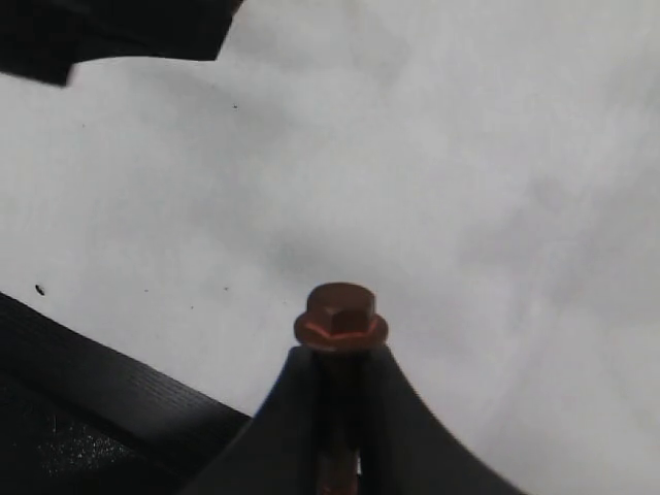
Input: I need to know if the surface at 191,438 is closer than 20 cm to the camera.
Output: no
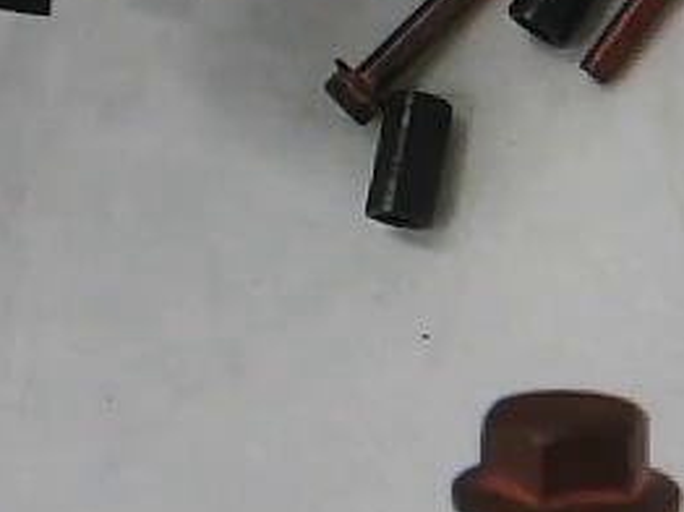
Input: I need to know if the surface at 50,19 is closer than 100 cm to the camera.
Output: yes
